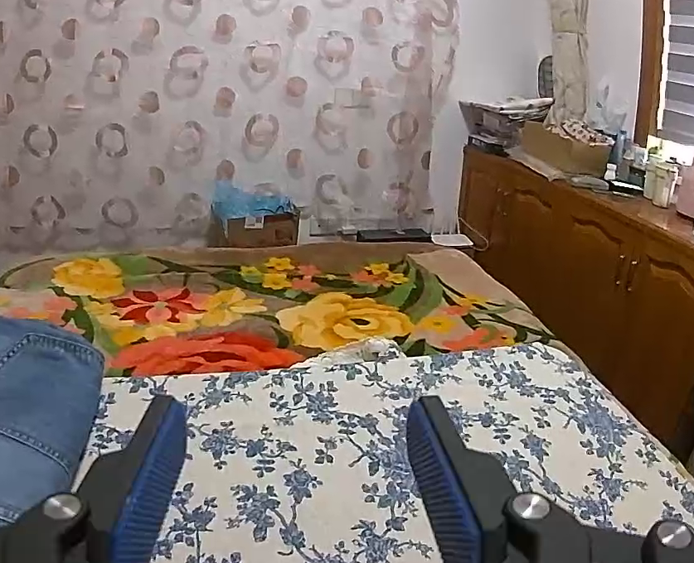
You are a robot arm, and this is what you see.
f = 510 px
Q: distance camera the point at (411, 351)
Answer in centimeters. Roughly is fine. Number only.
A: 113
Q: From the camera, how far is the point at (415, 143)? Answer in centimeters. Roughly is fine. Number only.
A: 227
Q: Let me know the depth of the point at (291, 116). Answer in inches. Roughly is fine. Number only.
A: 83
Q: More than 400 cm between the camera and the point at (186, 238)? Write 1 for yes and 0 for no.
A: 0
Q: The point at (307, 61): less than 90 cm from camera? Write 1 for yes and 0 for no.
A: 0
